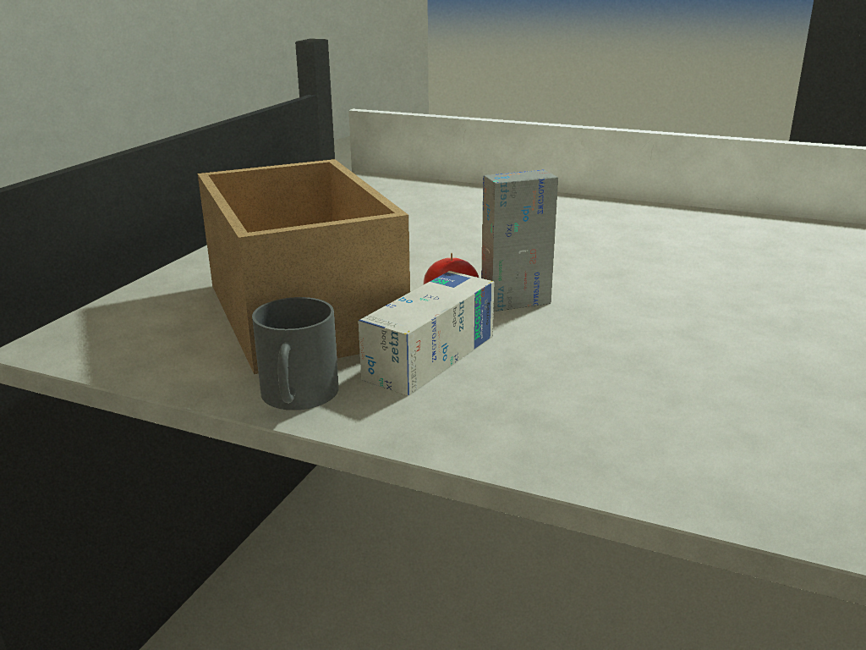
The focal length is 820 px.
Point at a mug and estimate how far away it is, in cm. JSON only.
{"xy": [296, 352], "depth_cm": 86.4}
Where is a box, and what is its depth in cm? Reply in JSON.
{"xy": [425, 332], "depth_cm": 91.7}
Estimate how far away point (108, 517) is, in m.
1.422
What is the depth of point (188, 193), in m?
1.476
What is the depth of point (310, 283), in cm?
95.1
